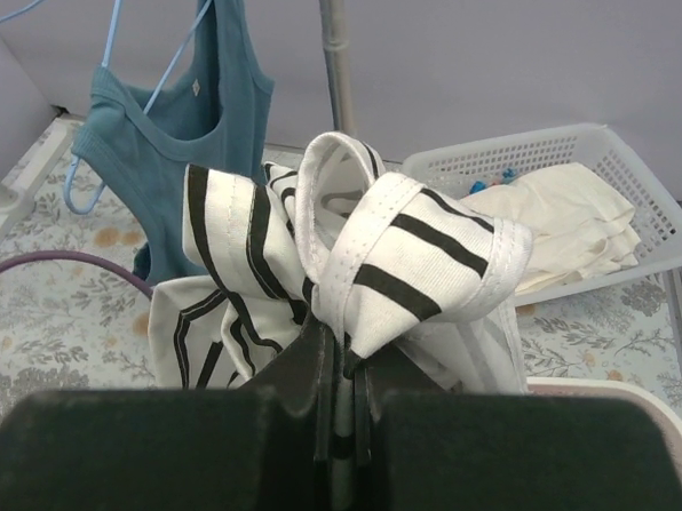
- How distant is the surface at column 145, row 135 from the surface at column 103, row 241 in millimetres?
= 433
- I'd like the distance from the camera to the surface at column 261, row 290. I need it in millimetres.
= 132
- Depth of the surface at column 536, row 55 from the viewer in millimetres?
= 613
